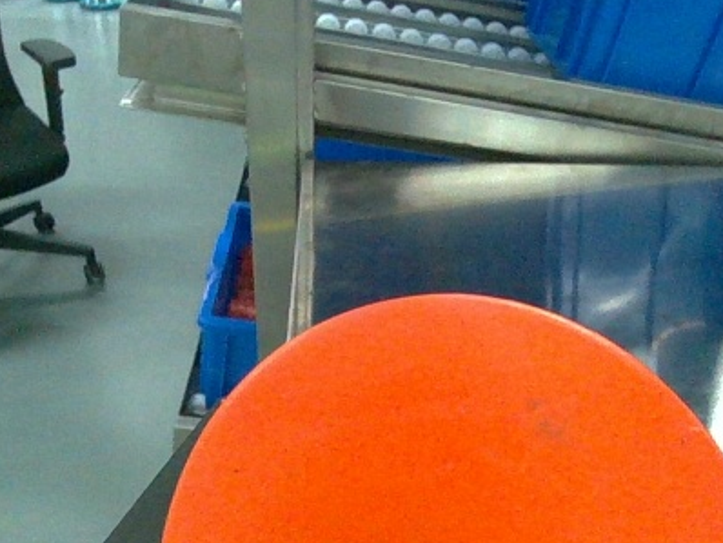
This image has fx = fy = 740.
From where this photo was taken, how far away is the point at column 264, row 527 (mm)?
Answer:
64 mm
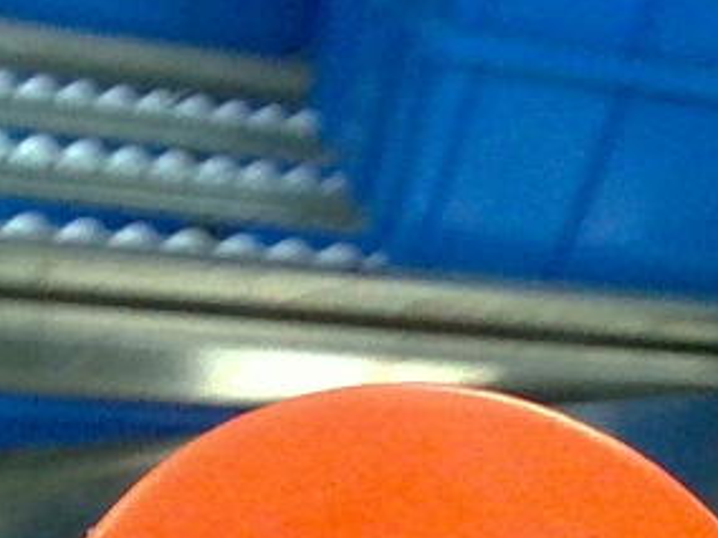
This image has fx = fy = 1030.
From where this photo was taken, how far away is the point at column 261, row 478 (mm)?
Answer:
64 mm
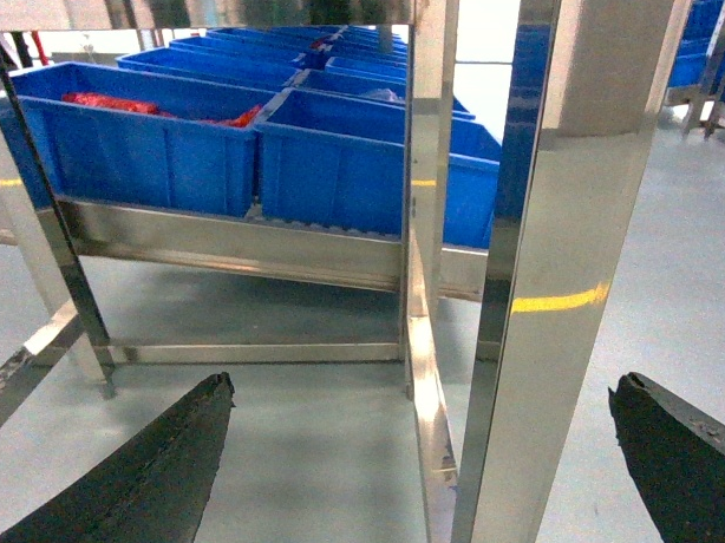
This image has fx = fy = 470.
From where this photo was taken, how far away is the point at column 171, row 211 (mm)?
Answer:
830 mm
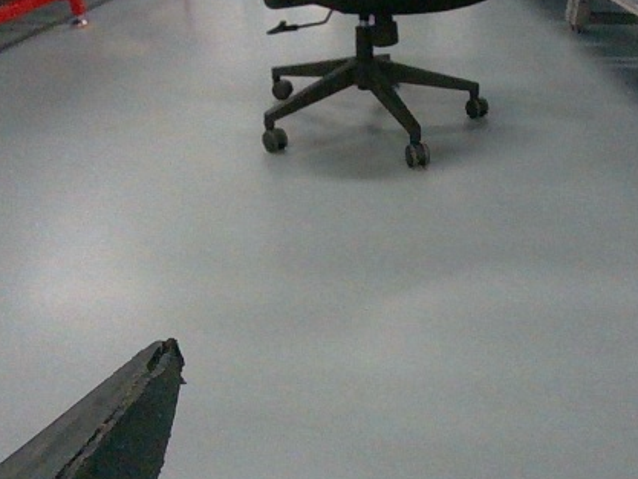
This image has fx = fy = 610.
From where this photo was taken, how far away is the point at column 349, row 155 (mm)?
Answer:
1542 mm
